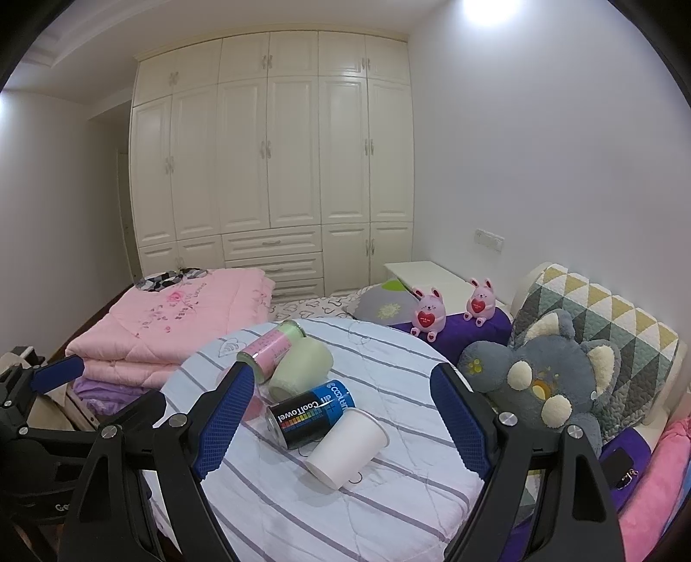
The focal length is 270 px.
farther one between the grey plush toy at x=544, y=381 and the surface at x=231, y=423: grey plush toy at x=544, y=381
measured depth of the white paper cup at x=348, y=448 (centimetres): 25.6
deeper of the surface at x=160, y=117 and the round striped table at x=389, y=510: surface at x=160, y=117
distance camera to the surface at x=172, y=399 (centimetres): 37.2
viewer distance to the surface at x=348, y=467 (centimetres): 24.5
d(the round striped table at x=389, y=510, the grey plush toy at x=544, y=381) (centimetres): 62.5
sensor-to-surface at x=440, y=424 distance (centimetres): 33.5
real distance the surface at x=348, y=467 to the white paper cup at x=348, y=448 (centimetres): 2.2
